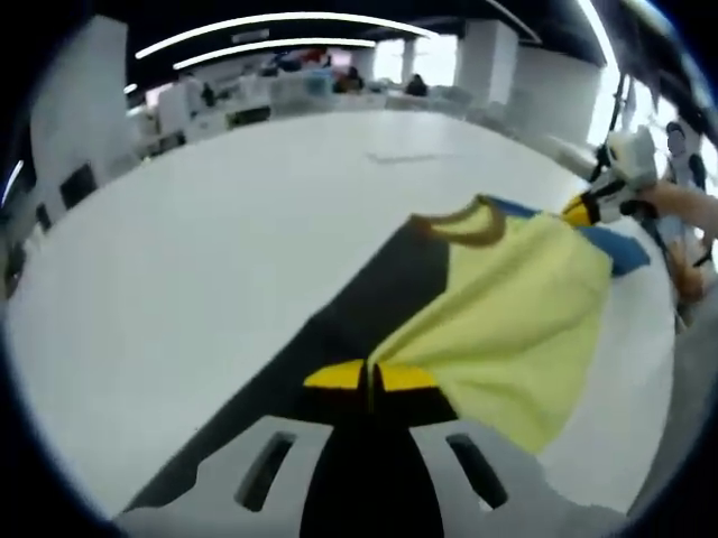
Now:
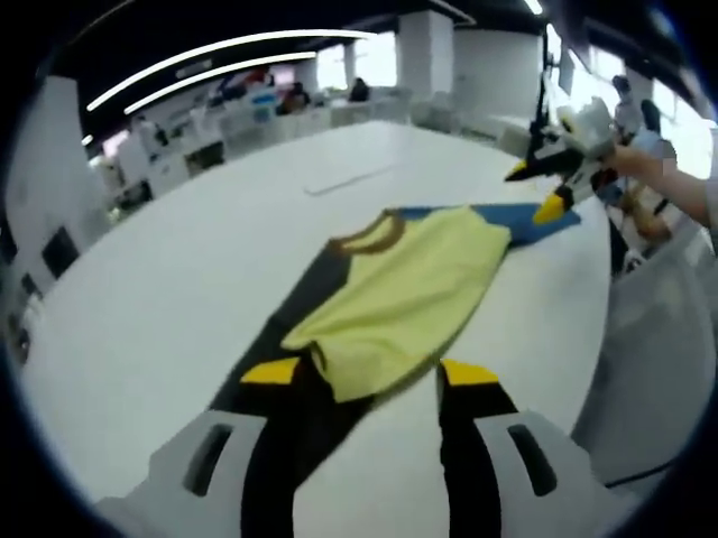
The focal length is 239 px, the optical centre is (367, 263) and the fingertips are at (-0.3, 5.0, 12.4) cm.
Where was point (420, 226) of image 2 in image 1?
[526, 228]
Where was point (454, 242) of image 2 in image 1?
[567, 258]
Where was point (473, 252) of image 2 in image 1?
[587, 276]
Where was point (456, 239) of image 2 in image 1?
[567, 254]
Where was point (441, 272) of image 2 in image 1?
[559, 293]
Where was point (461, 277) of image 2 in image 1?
[580, 305]
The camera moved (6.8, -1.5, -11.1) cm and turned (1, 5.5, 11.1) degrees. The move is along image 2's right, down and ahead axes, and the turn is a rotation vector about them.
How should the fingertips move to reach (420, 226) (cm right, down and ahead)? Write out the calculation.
Same point in image 1: (526, 228)
Lens distortion: too large to triangulate
Estimated depth ≈ 35.8 cm
Right of the camera = (x − centre x) × depth ÷ focal length = (420 − 367) × 35.8 ÷ 239 = 7.9 cm
Down from the camera = (y − centre y) × depth ÷ focal length = (226 − 263) × 35.8 ÷ 239 = -5.5 cm
Offset = (right, down, depth) − fingertips = (7.9, -5.5, 35.8) − (-0.3, 5.0, 12.4) = (8.2, -10.5, 23.4) cm
Between the fingers? no
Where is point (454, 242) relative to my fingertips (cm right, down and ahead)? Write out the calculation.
Same point in image 1: (567, 258)
Lens distortion: too large to triangulate
Estimated depth ≈ 33.3 cm
Right of the camera ≈ 12.8 cm
Down from the camera ≈ -3.0 cm
Offset = (right, down, depth) − fingertips = (12.8, -3.0, 33.3) − (-0.3, 5.0, 12.4) = (13.1, -8.0, 20.9) cm
Between the fingers? no
